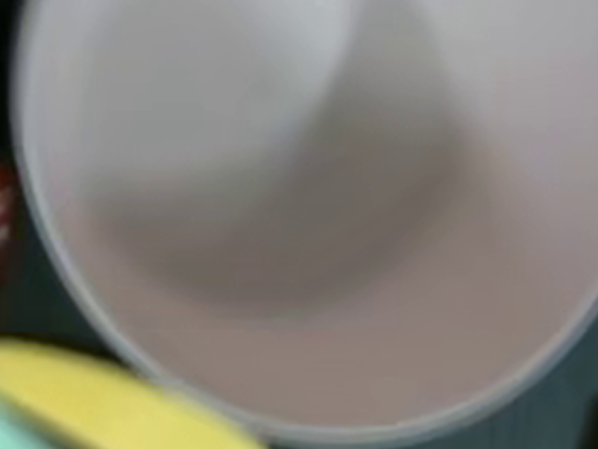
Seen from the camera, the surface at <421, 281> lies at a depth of 23.0 cm.
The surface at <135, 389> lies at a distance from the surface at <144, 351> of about 1.1 cm.
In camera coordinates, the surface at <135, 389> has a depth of 21.5 cm.
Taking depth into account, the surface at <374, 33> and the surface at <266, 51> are 2.5 cm apart.
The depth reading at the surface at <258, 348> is 22.3 cm.
